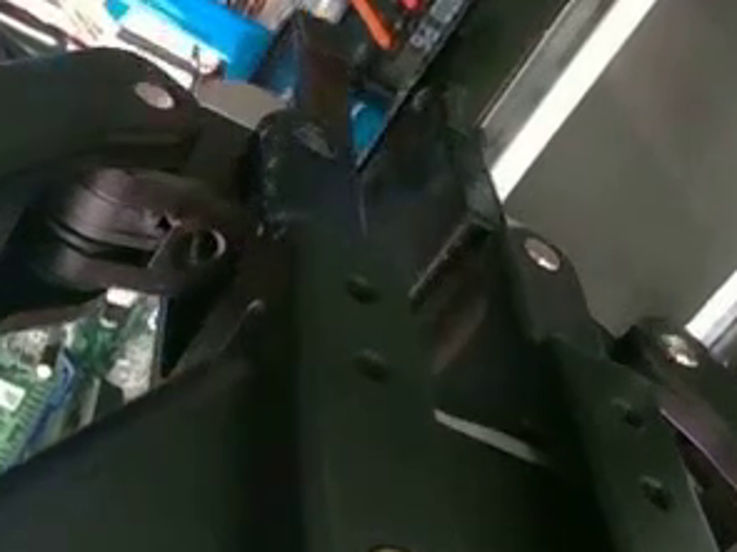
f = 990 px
Between point <248, 208> and point <613, 226>, how much farther out is the latter?
=> approximately 5 inches
What's the distance between point <58, 368> and point <306, 106>?
=> approximately 10 inches
distance camera point <618, 136>
=> approximately 10 inches
